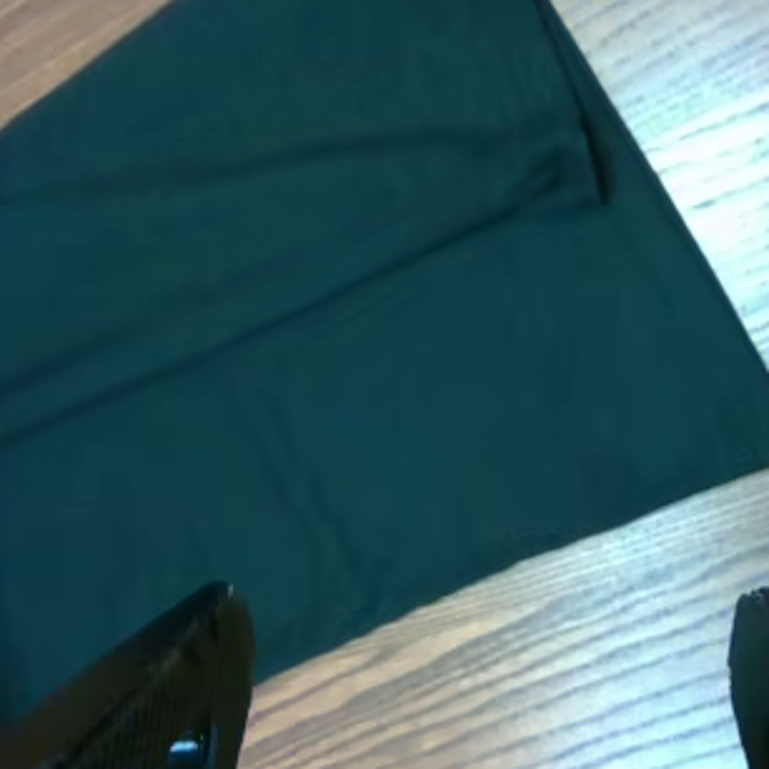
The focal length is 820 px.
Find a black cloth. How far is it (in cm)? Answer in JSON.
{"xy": [286, 336], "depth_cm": 38.2}
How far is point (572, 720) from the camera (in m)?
0.339
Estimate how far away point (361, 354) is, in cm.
37.0
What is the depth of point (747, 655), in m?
0.091
